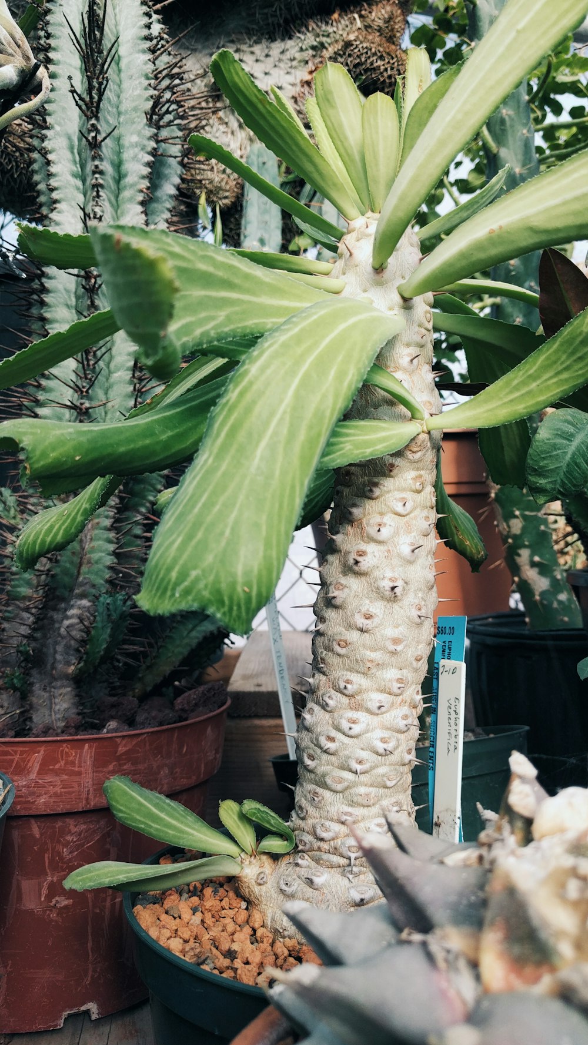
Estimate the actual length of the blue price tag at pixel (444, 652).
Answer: 0.120 metres
